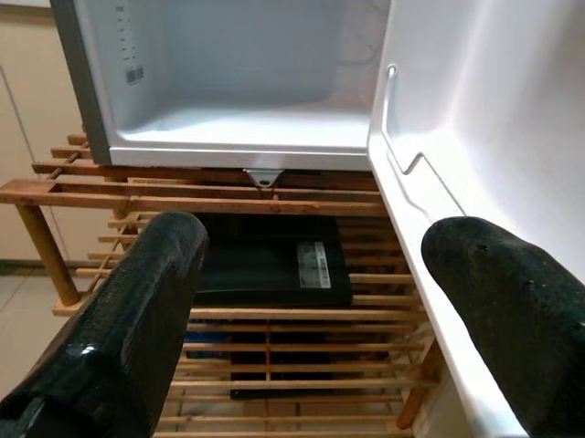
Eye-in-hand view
Tell me the distance from the viewpoint to point [481, 175]. Use centimeters. 26.0
need distance point [132, 43] to point [537, 124]
Use centimeters. 43.2
What depth does the camera see point [132, 43] at in centimeters? 43.8
Can you see whether point [134, 121] or point [475, 345] is farther from the camera? point [134, 121]
I want to know how far point [419, 389] is from the camera. Use centimeters. 70.2
